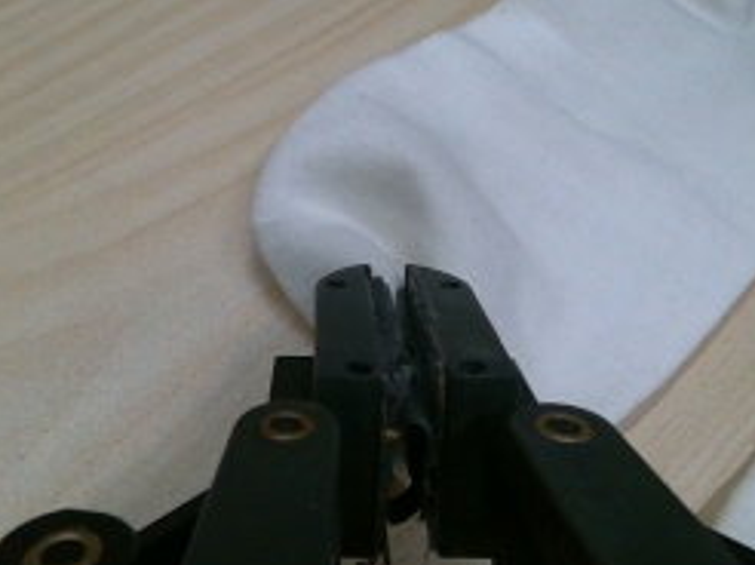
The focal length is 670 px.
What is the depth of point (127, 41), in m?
0.15
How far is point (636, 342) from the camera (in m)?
0.12
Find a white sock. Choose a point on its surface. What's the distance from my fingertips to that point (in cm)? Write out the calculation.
Where the fingertips would meet: pixel (388, 336), depth ≈ 11.4 cm
White sock: pixel (587, 155), depth ≈ 14.1 cm
Ahead = object depth − fingertip depth = 14.1 − 11.4 = 2.7 cm
Right of the fingertips ≈ 4.5 cm
Down from the fingertips ≈ -3.7 cm
Straight-line distance = √(ahead² + right² + down²) = √(2.7² + 4.5² + (-3.7)²) = 6.4 cm
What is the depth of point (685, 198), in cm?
13.8
